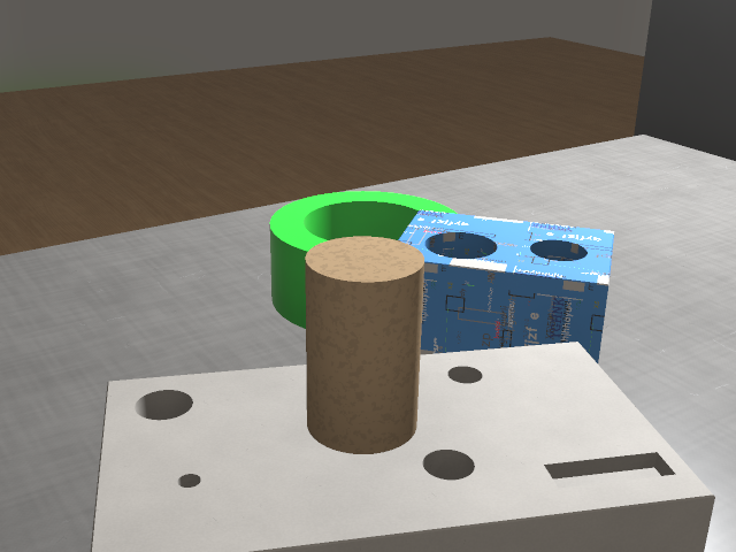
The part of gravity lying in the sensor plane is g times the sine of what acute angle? 66 deg.
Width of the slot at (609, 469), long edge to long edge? 12 millimetres.
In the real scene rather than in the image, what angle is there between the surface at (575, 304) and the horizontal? 90 deg.
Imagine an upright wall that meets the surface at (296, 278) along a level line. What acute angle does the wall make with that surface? 0 deg.
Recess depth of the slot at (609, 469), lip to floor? 6 millimetres.
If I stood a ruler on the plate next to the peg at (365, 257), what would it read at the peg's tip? 61 millimetres.
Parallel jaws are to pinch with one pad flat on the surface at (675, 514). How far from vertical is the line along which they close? 90 deg.
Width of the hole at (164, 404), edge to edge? 20 millimetres.
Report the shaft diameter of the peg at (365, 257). 38 millimetres.
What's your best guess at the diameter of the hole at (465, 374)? 13 millimetres.
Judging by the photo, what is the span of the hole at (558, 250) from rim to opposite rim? 26 millimetres.
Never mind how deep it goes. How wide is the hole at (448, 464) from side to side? 17 millimetres.
